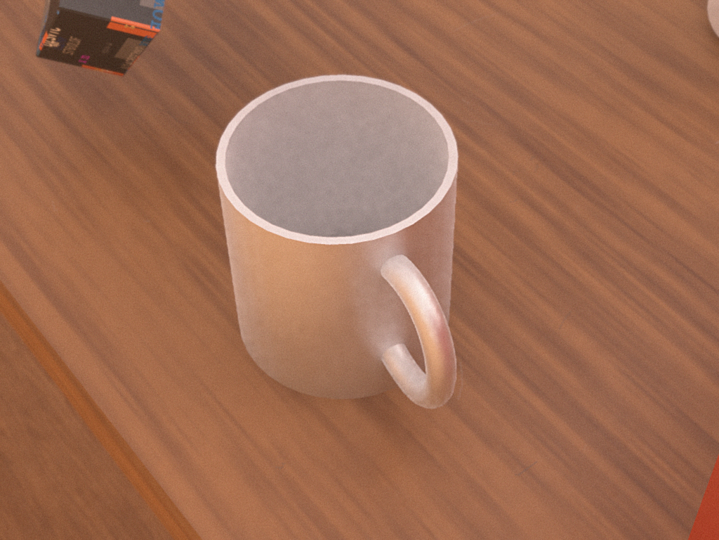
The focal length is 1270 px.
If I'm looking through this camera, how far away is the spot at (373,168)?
about 479 mm
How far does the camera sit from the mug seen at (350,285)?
about 414 mm
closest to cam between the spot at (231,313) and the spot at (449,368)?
the spot at (449,368)
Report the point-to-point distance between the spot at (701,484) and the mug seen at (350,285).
about 140 mm
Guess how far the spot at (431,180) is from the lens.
about 459 mm
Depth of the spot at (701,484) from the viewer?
about 436 mm
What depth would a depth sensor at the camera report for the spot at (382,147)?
about 469 mm
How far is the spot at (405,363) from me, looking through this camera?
about 441 mm
